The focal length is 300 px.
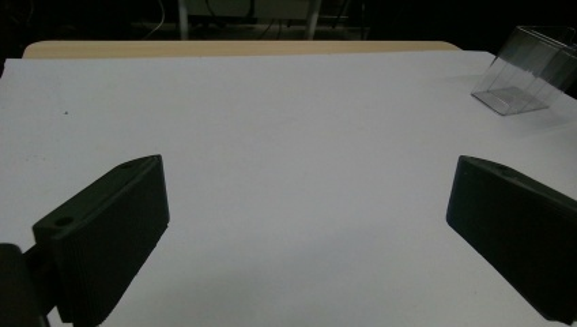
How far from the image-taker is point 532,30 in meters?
0.384

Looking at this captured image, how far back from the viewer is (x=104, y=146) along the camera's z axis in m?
0.251

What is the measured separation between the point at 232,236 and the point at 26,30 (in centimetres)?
187.0

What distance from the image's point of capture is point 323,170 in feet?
0.899

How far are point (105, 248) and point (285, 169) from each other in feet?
0.685

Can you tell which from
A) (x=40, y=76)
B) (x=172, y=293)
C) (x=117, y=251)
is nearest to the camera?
(x=117, y=251)

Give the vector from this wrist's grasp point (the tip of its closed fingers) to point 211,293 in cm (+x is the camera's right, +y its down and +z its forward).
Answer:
(-5.7, 7.8, 6.9)

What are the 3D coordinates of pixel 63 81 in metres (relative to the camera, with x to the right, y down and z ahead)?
(-0.237, -0.087, 0.307)

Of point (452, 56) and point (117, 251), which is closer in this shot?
point (117, 251)

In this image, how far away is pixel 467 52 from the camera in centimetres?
59.7

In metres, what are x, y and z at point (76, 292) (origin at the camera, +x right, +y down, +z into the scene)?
(-0.041, 0.025, 0.057)

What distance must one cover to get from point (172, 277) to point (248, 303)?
50 mm

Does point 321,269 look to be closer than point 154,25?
Yes

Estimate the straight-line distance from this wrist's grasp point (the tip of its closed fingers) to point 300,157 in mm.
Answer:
172

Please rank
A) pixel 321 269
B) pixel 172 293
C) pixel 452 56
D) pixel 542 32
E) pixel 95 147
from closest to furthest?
pixel 172 293, pixel 321 269, pixel 95 147, pixel 542 32, pixel 452 56

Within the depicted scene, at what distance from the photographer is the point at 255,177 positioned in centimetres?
25.4

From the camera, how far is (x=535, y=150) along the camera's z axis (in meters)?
0.364

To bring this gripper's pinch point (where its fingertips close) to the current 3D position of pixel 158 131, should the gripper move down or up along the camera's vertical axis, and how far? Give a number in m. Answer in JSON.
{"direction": "up", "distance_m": 0.032}

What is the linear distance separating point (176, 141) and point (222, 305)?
155 mm

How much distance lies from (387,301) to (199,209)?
0.147 metres

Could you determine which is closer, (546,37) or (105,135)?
(105,135)

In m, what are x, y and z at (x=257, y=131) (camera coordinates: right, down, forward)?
(-0.031, -0.033, 0.301)

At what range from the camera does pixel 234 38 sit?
1.968 metres

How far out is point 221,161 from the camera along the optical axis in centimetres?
26.2

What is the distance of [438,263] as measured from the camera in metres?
0.223

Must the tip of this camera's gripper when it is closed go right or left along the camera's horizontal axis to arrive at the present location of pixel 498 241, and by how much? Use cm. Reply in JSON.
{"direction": "right", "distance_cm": 4.7}

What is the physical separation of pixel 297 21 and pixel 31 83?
2.170 meters
